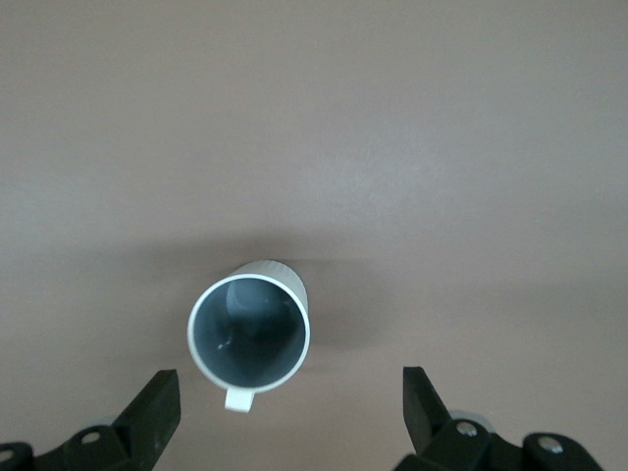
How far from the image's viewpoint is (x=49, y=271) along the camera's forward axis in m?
0.341

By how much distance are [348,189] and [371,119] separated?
0.065 metres

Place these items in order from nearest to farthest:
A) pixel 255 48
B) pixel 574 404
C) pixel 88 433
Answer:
pixel 88 433 → pixel 255 48 → pixel 574 404

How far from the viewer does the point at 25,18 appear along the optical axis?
325mm

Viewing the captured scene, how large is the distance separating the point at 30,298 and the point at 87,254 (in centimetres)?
6.7

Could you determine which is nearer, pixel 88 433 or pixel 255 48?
pixel 88 433

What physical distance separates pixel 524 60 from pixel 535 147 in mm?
76

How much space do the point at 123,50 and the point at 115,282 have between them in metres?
0.204

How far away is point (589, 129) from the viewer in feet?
1.089

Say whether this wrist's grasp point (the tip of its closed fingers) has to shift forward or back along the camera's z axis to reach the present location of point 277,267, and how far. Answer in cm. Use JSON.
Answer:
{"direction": "forward", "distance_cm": 14.4}

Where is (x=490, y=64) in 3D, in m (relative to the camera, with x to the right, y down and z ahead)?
(0.151, -0.151, 0.328)

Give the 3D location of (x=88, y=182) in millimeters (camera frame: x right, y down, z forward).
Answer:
(-203, -49, 335)

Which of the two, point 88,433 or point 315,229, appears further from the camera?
point 315,229

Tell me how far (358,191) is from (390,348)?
0.477 feet

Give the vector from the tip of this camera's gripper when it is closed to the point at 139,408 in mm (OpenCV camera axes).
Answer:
(-45, -5, -45)

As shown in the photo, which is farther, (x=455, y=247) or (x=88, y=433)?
(x=455, y=247)

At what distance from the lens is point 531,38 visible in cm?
32.6

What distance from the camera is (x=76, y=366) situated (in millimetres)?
347

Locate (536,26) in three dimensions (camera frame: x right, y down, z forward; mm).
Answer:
(190, -182, 326)

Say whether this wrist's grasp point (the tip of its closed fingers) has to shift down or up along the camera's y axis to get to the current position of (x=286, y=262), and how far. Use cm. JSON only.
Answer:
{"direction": "up", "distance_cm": 3.7}

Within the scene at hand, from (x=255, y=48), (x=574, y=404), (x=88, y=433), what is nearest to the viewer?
(x=88, y=433)

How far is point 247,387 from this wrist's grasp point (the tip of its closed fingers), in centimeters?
9.9

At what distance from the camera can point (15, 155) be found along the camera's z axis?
0.333 metres

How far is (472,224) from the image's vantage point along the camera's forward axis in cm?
33.8

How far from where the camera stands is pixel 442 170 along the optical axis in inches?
13.18

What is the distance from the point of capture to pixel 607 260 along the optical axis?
0.340 m

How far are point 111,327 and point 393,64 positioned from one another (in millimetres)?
345
